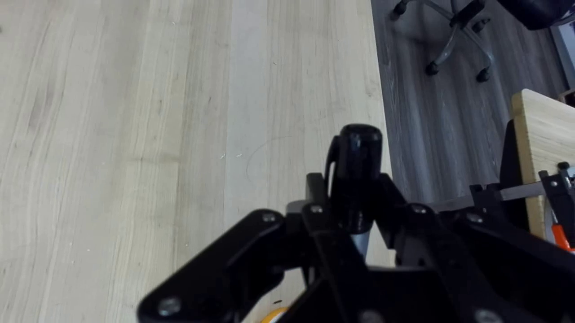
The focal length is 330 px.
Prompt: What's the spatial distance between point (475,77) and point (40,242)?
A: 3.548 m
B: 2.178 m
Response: B

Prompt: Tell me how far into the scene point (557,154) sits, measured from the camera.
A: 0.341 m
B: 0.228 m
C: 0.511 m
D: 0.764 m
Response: C

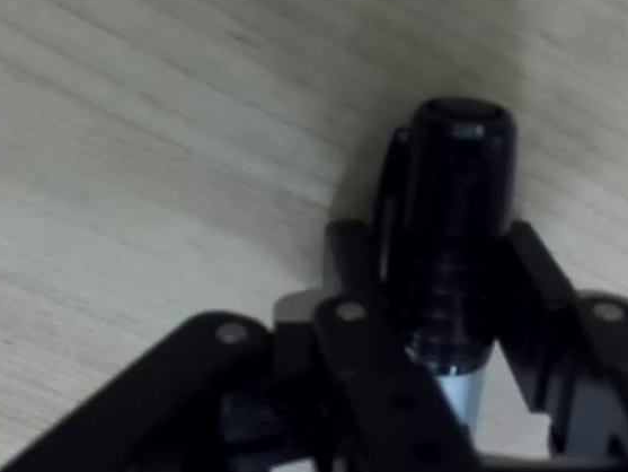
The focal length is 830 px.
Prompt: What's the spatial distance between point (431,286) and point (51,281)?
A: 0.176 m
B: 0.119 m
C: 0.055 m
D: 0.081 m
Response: D

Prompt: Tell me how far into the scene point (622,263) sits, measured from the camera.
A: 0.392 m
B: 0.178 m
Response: B

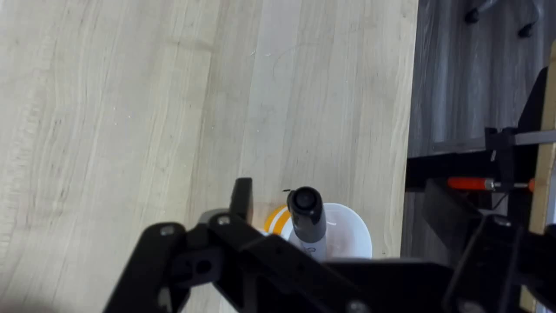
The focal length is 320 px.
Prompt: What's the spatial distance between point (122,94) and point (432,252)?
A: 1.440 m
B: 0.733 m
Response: A

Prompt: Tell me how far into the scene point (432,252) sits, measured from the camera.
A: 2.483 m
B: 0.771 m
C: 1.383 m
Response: C

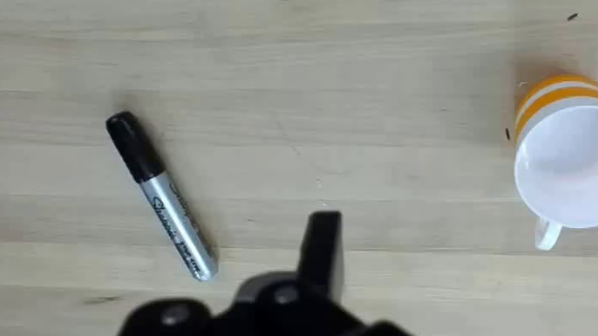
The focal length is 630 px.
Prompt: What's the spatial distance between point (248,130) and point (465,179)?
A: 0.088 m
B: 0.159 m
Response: B

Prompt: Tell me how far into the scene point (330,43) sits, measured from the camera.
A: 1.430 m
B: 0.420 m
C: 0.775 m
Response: B

